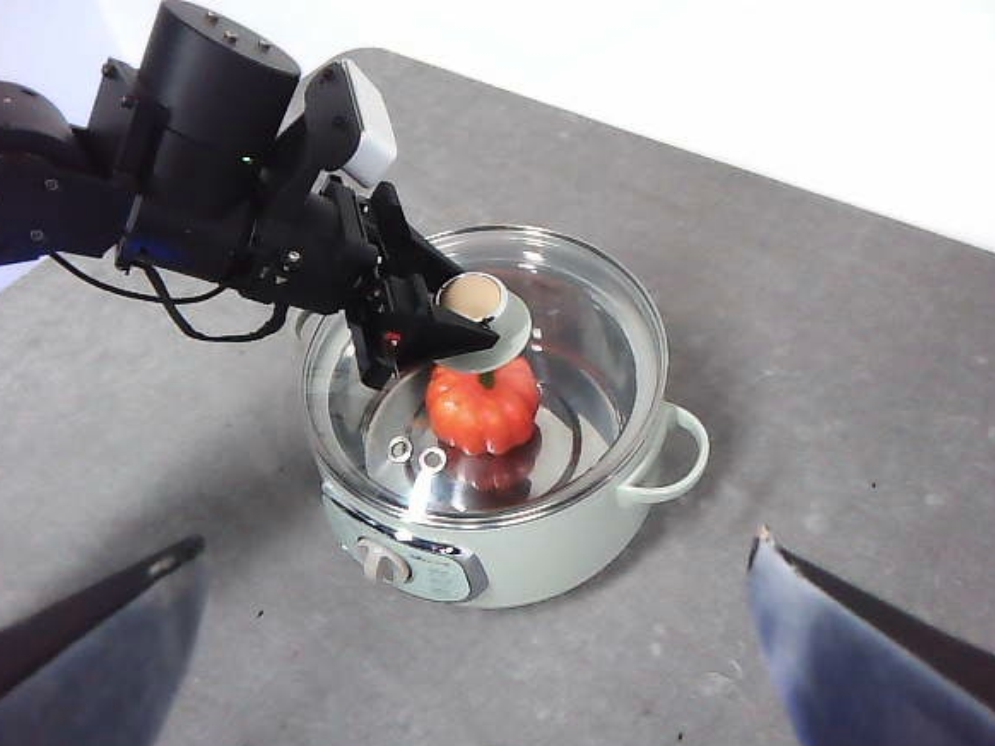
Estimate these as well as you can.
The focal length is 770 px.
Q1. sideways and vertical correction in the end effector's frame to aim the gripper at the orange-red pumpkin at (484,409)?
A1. You'd move 0.003 m right and 0.116 m down.

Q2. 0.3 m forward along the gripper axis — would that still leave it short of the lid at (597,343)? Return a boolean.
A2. True

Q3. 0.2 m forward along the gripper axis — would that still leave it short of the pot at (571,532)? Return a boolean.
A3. True

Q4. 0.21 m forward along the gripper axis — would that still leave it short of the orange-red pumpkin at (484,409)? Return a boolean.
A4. True

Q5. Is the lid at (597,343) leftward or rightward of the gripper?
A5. Should be right.

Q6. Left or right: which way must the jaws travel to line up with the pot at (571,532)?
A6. Right!

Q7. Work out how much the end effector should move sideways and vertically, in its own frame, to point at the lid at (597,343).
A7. Move 0.086 m right and 0.088 m down.

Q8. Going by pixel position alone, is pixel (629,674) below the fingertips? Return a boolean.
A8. True.

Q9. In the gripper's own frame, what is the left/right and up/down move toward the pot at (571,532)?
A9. Shift 0.054 m right and 0.164 m down.

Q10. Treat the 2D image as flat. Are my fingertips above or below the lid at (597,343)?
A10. In the 2D image, the fingertips are below the lid at (597,343).

